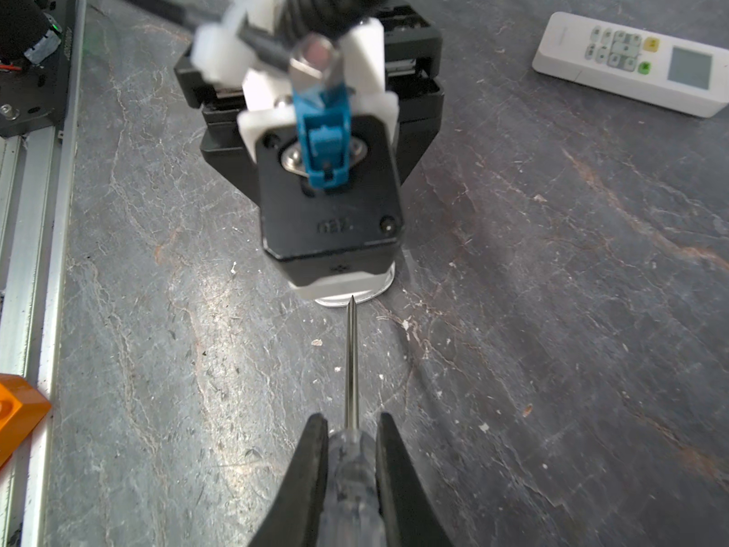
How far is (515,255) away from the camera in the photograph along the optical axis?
0.202 meters

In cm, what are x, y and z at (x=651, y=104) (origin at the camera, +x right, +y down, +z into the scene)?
(21.5, -11.9, 23.5)

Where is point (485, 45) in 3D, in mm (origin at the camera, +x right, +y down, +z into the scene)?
(107, -188, 268)

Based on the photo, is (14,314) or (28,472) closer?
(28,472)

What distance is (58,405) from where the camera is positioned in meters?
0.177

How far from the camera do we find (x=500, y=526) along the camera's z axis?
6.13 inches

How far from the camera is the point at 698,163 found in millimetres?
221

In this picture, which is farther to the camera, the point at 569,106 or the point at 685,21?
the point at 685,21

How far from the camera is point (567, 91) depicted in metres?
0.247

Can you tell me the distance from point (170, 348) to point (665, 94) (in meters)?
0.378

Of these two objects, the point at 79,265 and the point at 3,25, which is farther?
the point at 3,25

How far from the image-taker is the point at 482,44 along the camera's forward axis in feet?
0.883

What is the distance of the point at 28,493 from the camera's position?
0.538 ft

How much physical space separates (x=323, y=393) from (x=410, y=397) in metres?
0.049

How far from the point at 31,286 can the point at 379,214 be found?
0.901ft

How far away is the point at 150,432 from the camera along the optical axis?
0.564ft

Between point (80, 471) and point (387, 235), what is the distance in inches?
8.67

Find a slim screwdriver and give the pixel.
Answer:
[351, 360]
